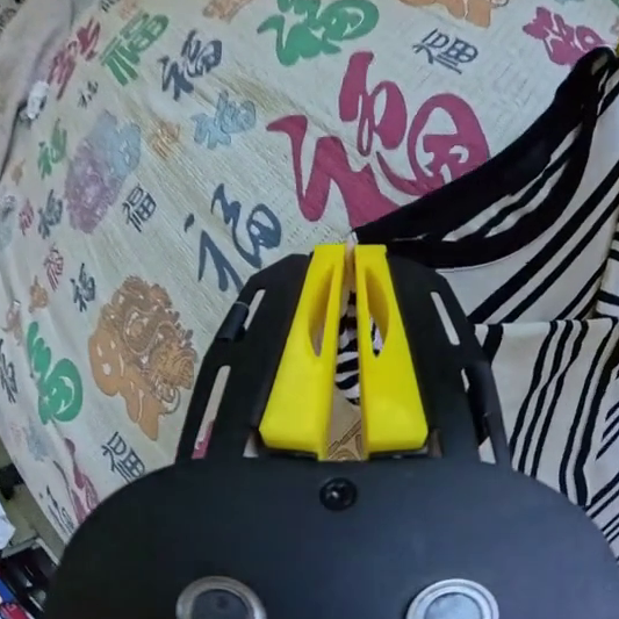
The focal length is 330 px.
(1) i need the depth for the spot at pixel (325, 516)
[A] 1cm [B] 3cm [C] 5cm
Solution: [C]
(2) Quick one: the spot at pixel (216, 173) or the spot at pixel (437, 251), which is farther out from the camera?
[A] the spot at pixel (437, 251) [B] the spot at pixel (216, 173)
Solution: [B]
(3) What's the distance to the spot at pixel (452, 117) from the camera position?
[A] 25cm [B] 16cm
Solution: [A]
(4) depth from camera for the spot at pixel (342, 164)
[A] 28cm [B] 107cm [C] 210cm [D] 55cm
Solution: [A]
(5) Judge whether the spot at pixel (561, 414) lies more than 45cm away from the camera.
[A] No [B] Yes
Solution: [A]
